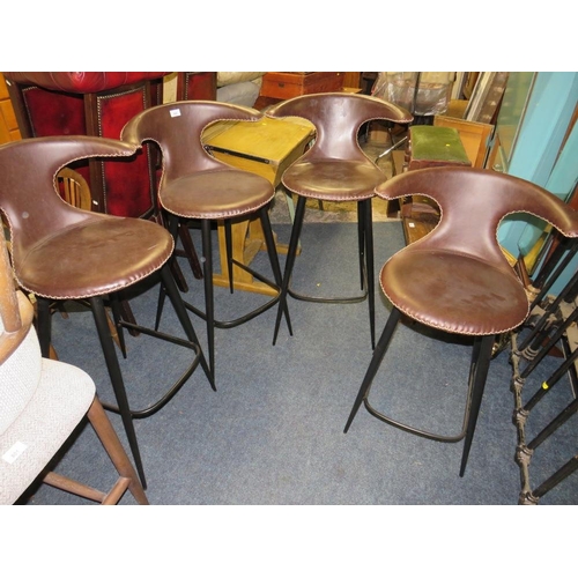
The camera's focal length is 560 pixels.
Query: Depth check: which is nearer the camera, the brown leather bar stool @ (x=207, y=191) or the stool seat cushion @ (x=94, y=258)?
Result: The stool seat cushion, it seems.
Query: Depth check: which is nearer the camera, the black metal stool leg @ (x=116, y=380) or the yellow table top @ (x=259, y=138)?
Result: The black metal stool leg, it seems.
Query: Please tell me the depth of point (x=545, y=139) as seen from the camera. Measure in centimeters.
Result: Roughly 203.4 cm from the viewpoint.
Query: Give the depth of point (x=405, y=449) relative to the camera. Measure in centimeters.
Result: It's about 179.2 cm away.
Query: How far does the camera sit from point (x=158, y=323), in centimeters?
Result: About 220.8 cm from the camera.
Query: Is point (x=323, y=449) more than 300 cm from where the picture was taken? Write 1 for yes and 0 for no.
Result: 0
